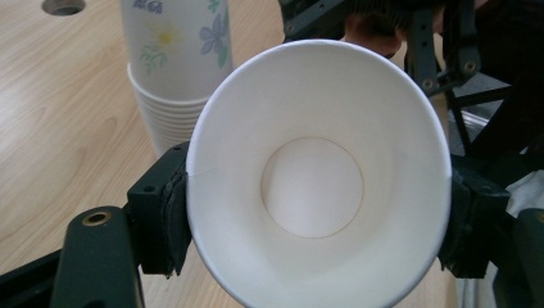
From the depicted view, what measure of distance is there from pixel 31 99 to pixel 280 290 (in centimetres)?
32.3

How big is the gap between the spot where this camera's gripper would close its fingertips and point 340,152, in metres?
0.021

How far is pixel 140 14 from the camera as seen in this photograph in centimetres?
14.0

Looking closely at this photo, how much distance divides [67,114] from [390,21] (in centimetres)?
29.4

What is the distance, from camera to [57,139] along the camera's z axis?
25.4cm

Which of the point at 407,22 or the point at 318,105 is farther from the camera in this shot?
the point at 407,22

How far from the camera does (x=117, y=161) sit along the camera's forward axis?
0.826 feet

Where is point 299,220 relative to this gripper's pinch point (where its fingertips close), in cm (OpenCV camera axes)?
(0.2, 2.7, 1.0)

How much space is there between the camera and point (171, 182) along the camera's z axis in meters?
0.073

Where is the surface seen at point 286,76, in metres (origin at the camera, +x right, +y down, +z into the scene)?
(0.005, -0.025, 0.089)

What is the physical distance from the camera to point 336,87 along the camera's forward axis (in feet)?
0.304

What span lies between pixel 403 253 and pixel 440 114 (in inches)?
13.47

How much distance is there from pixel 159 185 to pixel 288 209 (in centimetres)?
6.6

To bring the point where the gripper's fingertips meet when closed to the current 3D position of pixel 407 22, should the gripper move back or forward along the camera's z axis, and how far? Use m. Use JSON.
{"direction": "forward", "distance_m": 0.051}

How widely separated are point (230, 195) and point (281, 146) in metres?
0.036

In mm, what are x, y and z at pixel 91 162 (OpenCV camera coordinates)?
(-161, 7, 247)

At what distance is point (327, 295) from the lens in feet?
0.256

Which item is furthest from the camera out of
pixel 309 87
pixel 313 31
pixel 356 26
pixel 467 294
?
pixel 467 294

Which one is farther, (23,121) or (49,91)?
(49,91)

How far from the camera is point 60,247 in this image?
20.7 centimetres

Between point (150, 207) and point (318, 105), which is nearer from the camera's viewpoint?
point (150, 207)

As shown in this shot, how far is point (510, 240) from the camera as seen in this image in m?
0.064

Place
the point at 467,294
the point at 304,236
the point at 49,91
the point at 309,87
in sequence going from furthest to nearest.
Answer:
the point at 49,91 > the point at 467,294 > the point at 304,236 > the point at 309,87

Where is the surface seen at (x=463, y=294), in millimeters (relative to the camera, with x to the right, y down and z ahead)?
(163, 119, 235)

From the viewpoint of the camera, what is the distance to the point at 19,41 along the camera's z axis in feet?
1.023

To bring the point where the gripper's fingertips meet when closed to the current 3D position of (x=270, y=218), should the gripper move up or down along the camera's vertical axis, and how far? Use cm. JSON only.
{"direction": "down", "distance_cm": 2.5}

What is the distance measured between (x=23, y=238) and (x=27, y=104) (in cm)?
13.8
